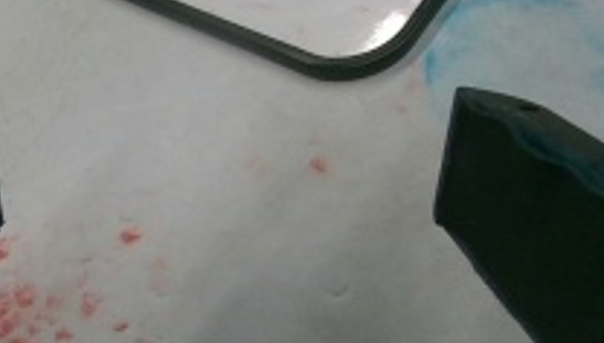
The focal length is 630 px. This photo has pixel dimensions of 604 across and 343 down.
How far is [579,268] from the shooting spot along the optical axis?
0.267 ft

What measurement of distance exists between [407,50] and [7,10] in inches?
4.80

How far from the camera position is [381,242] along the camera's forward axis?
13.5 centimetres

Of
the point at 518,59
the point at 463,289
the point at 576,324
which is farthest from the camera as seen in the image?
the point at 518,59

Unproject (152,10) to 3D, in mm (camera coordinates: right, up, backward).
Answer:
(-43, 46, -176)

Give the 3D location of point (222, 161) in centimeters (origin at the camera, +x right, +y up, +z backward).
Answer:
(-1.9, 0.2, -14.8)

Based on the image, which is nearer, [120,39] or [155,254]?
[155,254]

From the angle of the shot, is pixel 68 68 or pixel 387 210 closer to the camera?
pixel 387 210

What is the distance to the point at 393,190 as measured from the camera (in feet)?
0.46

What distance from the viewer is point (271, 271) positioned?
133 mm

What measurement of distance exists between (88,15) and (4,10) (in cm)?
3.1

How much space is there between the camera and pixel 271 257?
135 millimetres

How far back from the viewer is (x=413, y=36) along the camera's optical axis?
0.522 feet

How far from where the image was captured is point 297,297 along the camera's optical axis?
130 millimetres

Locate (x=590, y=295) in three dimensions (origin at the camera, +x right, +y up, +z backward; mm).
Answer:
(33, -14, -80)

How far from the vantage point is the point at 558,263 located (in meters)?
0.09

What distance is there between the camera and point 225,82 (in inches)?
6.30

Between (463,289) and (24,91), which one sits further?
(24,91)

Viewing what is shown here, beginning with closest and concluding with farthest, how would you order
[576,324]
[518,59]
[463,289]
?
[576,324], [463,289], [518,59]

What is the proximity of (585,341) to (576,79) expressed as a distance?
0.275 ft

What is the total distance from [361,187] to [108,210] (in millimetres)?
58

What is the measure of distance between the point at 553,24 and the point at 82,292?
0.12 m
